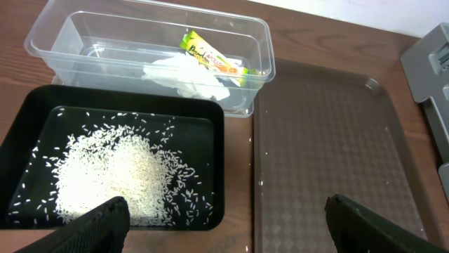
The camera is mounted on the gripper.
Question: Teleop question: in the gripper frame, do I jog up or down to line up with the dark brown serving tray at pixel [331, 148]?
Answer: down

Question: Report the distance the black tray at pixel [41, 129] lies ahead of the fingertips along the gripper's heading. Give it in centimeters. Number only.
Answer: 21.5

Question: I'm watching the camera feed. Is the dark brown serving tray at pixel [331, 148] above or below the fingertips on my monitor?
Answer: above

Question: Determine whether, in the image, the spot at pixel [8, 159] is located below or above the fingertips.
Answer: above

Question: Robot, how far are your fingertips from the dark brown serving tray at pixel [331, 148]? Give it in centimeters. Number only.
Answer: 35.9

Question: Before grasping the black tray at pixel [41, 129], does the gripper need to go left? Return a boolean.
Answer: true

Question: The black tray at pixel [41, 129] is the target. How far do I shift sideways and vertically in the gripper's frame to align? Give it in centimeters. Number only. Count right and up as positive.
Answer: [-26.4, -7.3]

